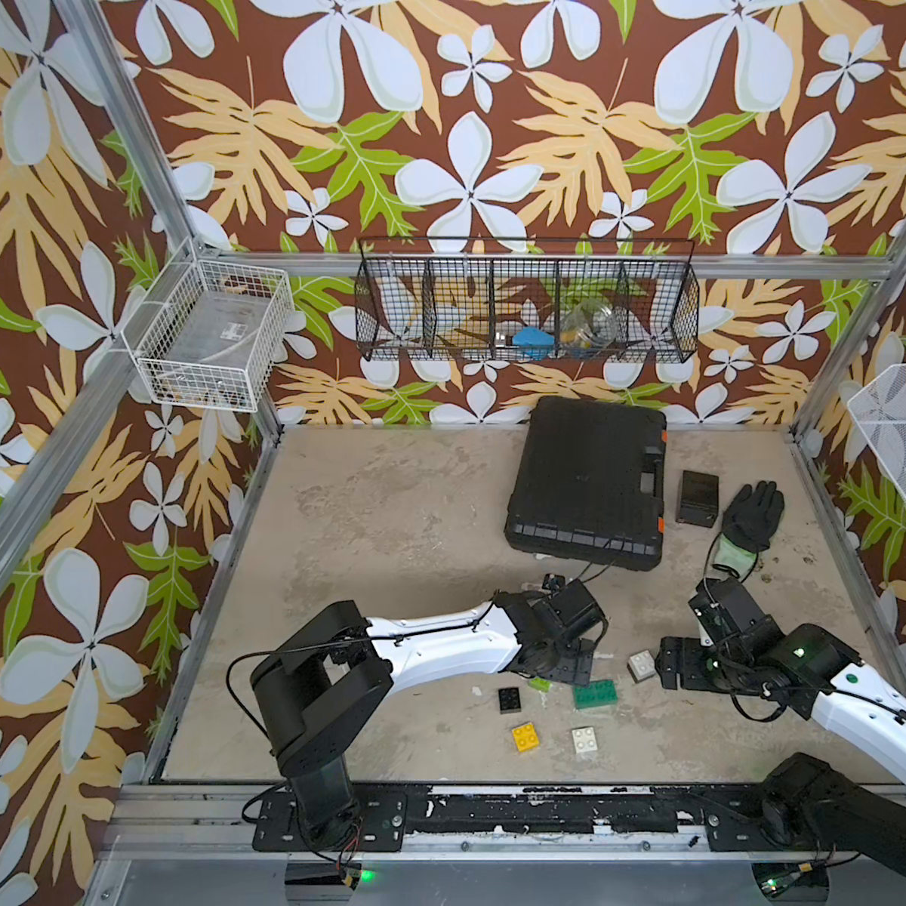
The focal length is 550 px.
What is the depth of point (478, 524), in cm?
106.8
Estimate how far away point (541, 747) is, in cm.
81.5
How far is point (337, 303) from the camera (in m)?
1.026
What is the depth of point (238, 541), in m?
1.102
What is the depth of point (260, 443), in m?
1.233
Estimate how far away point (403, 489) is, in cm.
112.7
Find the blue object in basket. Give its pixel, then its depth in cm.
(534, 343), 95.5 cm
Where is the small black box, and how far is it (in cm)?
(697, 505), 104.9 cm
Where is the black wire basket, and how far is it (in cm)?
(494, 300), 98.8 cm
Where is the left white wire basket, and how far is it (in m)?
(212, 332), 0.869 m
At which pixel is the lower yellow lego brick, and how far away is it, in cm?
(525, 736), 81.2 cm
